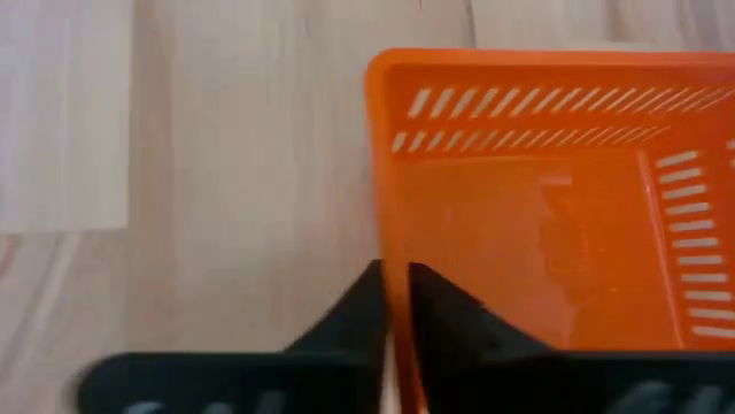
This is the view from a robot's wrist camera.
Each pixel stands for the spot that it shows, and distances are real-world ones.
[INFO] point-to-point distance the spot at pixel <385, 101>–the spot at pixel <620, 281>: 12.9 cm
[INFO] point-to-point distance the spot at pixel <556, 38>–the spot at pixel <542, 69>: 8.9 cm
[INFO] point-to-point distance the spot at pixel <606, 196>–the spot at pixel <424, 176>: 8.2 cm
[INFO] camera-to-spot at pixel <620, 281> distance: 15.4 cm
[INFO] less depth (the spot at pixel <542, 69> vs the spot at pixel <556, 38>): the spot at pixel <542, 69>
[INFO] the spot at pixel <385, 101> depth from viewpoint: 9.6 cm
